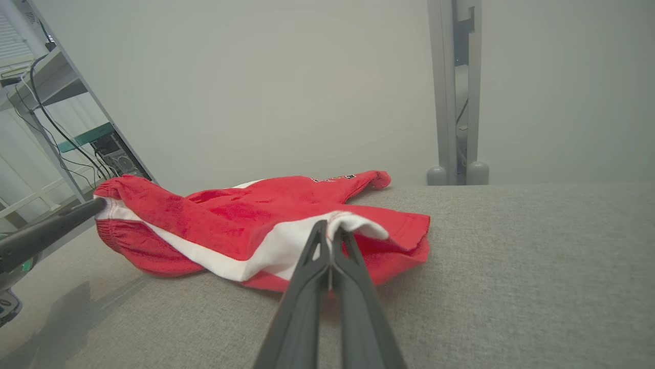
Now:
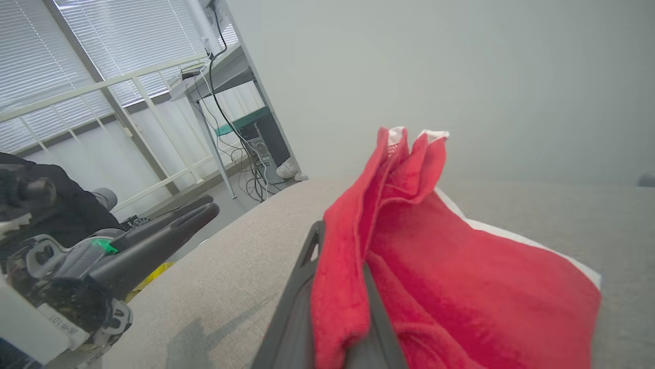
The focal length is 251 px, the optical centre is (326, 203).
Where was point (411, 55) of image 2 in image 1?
[238, 66]
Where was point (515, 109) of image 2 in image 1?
[331, 118]
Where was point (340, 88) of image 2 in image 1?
[182, 98]
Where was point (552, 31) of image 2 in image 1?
[342, 49]
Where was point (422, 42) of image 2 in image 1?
[244, 55]
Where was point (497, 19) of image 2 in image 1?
[300, 37]
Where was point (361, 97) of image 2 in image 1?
[204, 107]
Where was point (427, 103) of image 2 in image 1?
[263, 113]
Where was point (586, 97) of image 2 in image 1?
[377, 107]
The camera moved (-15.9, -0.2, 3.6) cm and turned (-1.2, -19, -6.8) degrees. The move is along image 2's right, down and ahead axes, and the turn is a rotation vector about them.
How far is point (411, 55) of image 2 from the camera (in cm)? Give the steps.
Same point in image 1: (238, 66)
Lens distortion: small
Without the rotation = (238, 66) rotated by (1.2, 19, 6.8) degrees = (340, 61)
Disparity in x = 340 − 411 = -71 px
Pixels from centre = 340 − 326 = 14 px
Depth = (focal length × move right − pixels from centre × move ahead) ÷ disparity = (251 × (-15.9) − 14 × 3.6) ÷ (-71) = (-3990.9 − 50.4) ÷ (-71) = -4041.3 ÷ (-71) = 56.9 cm
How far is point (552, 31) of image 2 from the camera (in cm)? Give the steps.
Same point in image 1: (342, 49)
Lens distortion: too large to triangulate
Depth by eye ≈ 39.7 cm
